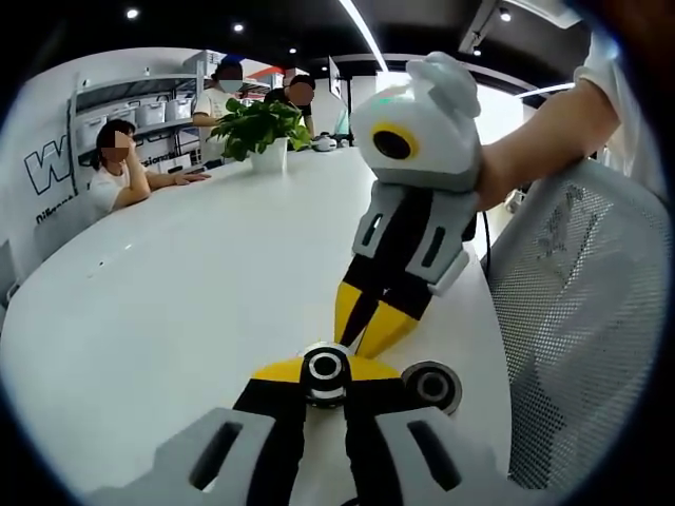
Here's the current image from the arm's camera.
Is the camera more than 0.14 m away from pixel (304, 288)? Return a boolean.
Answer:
true
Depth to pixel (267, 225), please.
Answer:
34.1 cm
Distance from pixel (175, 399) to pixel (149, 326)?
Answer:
9.2 cm
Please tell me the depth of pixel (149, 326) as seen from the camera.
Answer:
15.4 cm
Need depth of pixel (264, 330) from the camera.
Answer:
16.6 cm
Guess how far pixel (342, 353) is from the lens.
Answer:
12.9 cm
